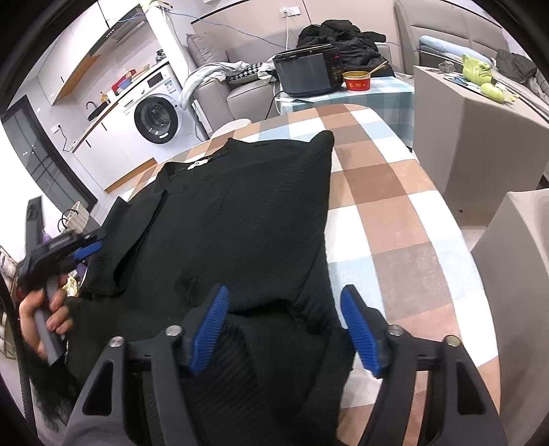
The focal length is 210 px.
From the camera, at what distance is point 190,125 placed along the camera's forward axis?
166.3 cm

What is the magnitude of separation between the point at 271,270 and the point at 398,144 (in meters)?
0.281

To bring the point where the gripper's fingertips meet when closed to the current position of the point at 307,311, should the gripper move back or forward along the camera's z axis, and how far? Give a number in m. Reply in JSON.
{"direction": "forward", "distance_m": 0.032}

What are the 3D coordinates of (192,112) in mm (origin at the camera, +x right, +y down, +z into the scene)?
(-835, -1148, 1582)

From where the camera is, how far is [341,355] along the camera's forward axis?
13.7 centimetres

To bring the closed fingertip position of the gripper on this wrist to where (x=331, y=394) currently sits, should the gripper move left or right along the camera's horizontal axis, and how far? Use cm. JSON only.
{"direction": "right", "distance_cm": 3.4}

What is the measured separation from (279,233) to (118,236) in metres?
0.360

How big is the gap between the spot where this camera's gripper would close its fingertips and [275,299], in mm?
51

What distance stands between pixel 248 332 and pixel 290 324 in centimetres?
3.6

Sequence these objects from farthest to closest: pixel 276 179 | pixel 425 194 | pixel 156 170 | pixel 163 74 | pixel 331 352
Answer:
1. pixel 163 74
2. pixel 156 170
3. pixel 276 179
4. pixel 425 194
5. pixel 331 352

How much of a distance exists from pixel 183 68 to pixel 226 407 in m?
2.099

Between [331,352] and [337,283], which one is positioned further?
[337,283]

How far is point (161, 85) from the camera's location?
1.280m

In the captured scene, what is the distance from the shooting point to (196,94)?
1.243 meters

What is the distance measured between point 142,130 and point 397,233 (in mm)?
2311

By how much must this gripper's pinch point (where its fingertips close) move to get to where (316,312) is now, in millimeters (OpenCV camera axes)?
(26, 25, 30)

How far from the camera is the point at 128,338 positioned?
0.194m

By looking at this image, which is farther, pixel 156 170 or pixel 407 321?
pixel 156 170

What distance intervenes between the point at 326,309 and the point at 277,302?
0.043 m

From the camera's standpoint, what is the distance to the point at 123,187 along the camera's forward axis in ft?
7.104

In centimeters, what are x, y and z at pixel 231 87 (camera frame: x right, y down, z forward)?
(-41.8, -120.2, 136.6)

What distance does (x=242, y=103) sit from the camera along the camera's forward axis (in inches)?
52.20

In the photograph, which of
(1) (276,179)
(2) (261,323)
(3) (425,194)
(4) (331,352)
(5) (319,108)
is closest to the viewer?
(4) (331,352)

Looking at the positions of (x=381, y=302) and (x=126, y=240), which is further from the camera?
(x=126, y=240)

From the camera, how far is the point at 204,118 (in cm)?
161.1

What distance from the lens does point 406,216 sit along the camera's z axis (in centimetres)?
20.5

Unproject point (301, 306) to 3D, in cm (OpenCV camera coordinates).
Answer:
(1.5, 5.7, 16.4)
